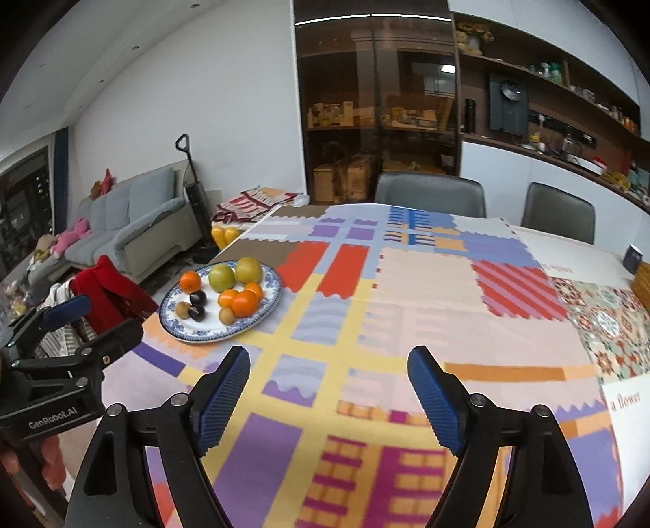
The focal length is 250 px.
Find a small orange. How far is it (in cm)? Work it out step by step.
Location: (244, 303)
Edge pixels: (236, 295), (254, 313)
Span in pixels = √((254 - 236)² + (313 - 295)²) = 25 px
Actual span ≈ 3.5 cm
Depth = focal length × actual span / span in pixels = 250 × 3.5 / 25 = 35.0 cm
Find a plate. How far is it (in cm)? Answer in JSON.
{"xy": [211, 330], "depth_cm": 31.8}
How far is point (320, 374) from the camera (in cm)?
27.1
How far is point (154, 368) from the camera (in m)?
0.272
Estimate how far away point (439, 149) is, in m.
1.140
